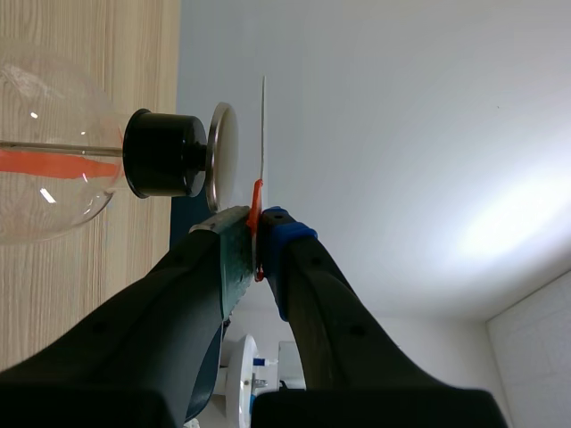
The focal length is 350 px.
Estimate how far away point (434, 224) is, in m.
1.63
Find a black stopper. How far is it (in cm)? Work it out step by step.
Location: (163, 144)
Edges: (164, 114), (164, 195)
Size in pixels = 195 - 114 = 81 px
Physical size ~ 3.5 cm
Distance from the camera = focal length * physical size / size in pixels = 350 * 3.5 / 81 = 15.1 cm
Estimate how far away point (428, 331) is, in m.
2.71
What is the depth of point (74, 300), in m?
0.30
